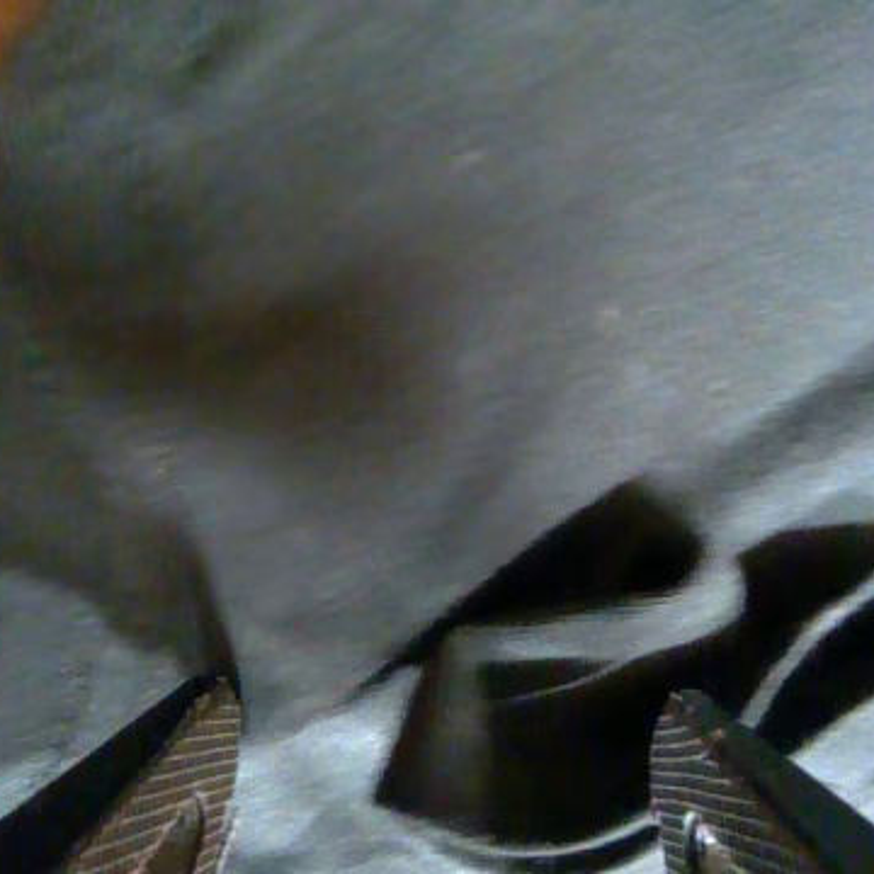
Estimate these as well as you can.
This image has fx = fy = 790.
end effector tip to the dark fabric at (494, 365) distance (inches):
1.7
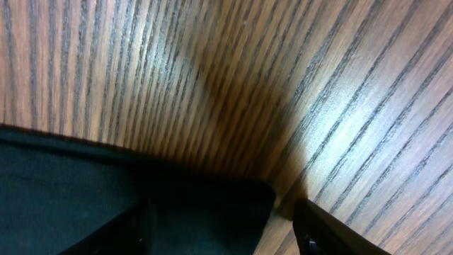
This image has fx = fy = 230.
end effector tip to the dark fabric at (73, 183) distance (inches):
2.4
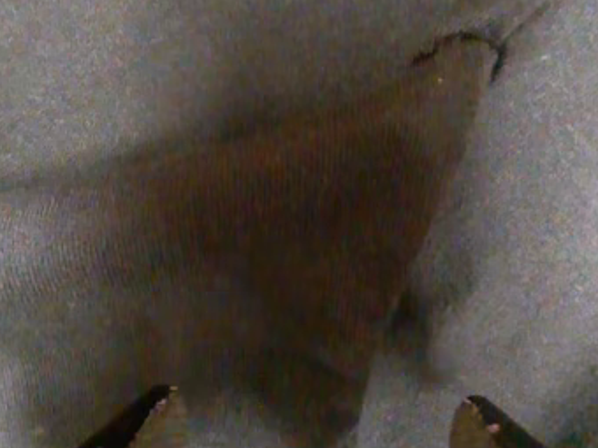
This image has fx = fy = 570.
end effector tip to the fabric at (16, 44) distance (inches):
3.2
